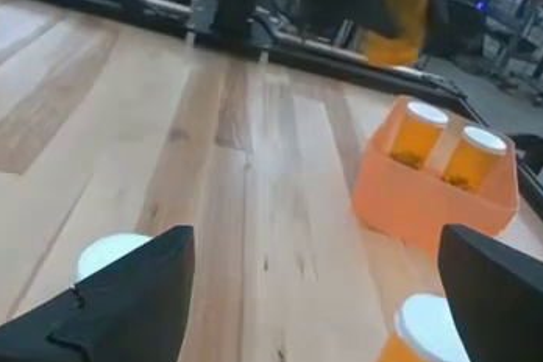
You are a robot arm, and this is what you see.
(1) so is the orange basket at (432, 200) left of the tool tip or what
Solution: No.
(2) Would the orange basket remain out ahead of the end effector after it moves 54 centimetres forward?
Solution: No.
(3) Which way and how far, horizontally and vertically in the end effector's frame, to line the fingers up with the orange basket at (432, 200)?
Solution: Right 12.1 centimetres and down 12.1 centimetres.
